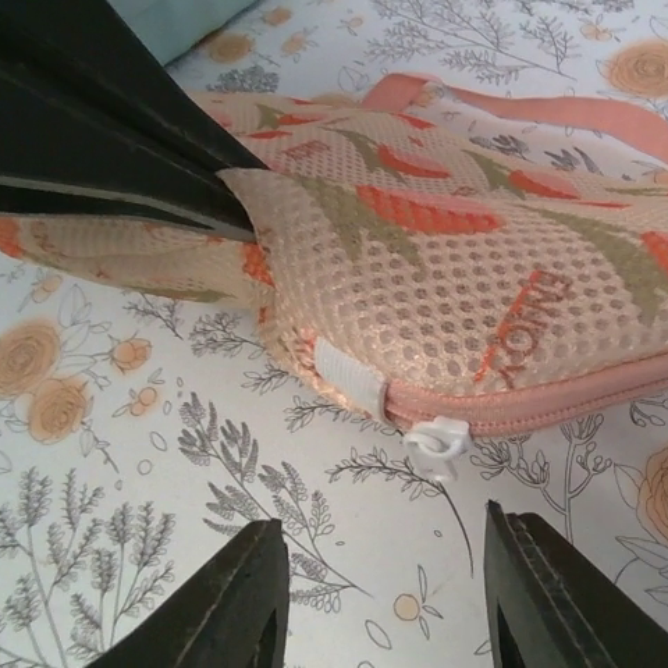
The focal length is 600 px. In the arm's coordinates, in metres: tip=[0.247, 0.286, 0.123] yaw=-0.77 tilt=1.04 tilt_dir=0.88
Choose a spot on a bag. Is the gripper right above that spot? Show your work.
Bag: pixel (491, 292)
Spot straight below the gripper: (452, 643)
Gap right in the image ~ 0.018 m
Gap up in the image ~ 0.034 m
Image right, in the arm's axes = (cos(yaw), sin(yaw)) = (cos(-0.77), sin(-0.77)) = (0.718, -0.696)
Image up, in the arm's axes = (-sin(yaw), cos(yaw)) = (0.696, 0.718)
Move = gap right * image right + gap up * image up = 0.018 * (0.718, -0.696) + 0.034 * (0.696, 0.718) = (0.037, 0.012) m
New position = tip + move = (0.247, 0.286) + (0.037, 0.012) = (0.284, 0.298) m
Distance to move = sqrt(0.037**2 + 0.012**2) = 0.039 m
Lined up (within 0.02 m)? 0.039 >= 0.02, so no
